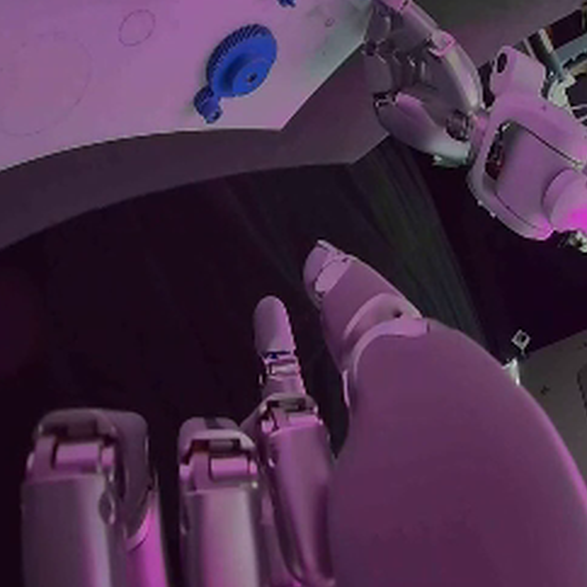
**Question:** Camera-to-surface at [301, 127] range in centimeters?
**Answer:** 47.9 centimeters

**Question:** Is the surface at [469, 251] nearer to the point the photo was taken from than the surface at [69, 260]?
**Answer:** no

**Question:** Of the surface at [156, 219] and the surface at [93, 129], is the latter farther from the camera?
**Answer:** no

